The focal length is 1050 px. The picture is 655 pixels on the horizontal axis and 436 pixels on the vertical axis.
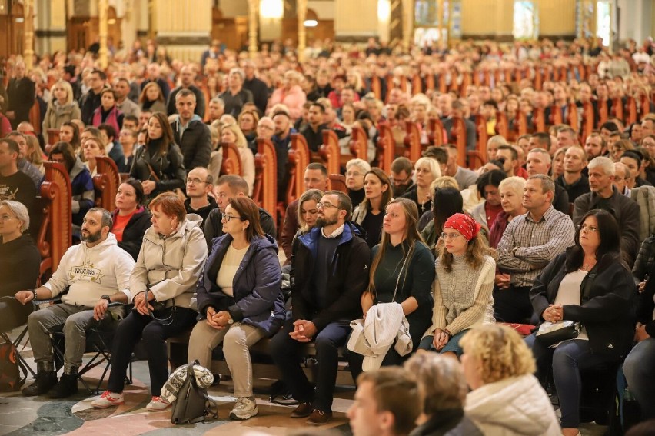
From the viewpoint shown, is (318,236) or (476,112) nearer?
(318,236)

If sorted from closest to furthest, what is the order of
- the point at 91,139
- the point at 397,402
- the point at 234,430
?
the point at 397,402
the point at 234,430
the point at 91,139

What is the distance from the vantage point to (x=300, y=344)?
241 inches

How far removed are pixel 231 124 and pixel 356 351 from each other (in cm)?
480

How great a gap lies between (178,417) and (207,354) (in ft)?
1.43

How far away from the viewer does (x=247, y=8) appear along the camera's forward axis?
3612cm

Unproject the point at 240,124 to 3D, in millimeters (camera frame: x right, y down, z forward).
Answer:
(-924, -993, 11156)

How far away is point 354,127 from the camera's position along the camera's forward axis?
11.8 m

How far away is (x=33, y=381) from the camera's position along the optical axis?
22.1ft

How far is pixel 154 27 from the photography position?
31875 mm

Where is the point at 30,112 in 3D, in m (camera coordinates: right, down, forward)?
(-3.97, -1.41, 14.06)

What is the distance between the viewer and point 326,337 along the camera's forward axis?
592cm

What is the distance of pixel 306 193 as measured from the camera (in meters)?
6.85

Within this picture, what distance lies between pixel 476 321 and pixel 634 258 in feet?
5.41

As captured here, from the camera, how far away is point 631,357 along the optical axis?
213 inches

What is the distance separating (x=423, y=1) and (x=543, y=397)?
34.7 meters

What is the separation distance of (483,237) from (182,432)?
81.5 inches

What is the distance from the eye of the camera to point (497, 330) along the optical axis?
13.0 feet

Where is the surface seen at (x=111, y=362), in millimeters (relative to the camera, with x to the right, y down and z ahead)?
(-1306, 875, 6379)

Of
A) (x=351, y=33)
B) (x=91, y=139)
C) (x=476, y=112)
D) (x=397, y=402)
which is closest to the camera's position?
(x=397, y=402)

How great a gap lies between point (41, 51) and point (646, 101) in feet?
52.1

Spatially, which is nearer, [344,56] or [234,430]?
[234,430]

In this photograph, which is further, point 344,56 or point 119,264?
point 344,56
